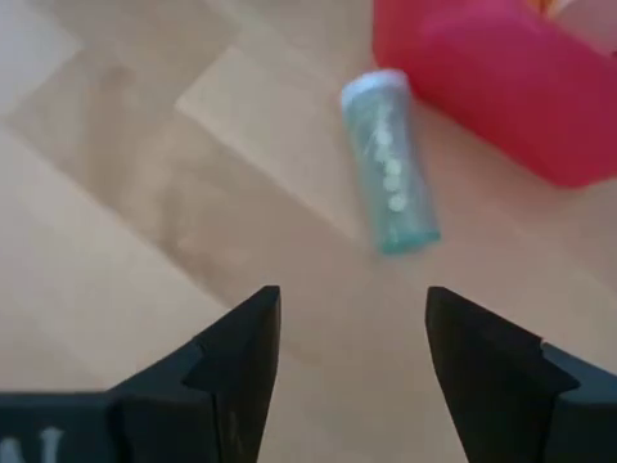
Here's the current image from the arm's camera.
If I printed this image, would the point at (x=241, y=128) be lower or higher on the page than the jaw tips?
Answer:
Higher
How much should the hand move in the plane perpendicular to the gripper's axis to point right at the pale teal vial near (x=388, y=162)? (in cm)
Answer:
Right by 1.4 cm, then up by 2.6 cm
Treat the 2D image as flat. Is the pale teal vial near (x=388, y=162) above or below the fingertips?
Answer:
Above
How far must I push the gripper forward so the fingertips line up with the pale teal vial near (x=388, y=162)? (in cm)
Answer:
5.3 cm
